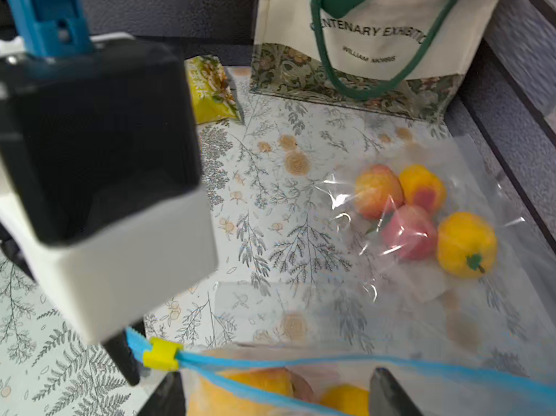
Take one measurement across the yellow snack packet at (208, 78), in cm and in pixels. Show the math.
Actual span ≈ 10.4 cm
Opposite edges: (204, 56), (217, 120)
Apparent span = √((217 − 204)² + (120 − 56)²) = 65 px
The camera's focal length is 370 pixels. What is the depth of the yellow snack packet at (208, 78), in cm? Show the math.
Distance from the camera = focal length × actual span / apparent span = 370 × 10.4 / 65 = 59.2 cm
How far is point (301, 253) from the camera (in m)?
0.467
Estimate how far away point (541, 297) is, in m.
0.481
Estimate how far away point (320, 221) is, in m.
0.498
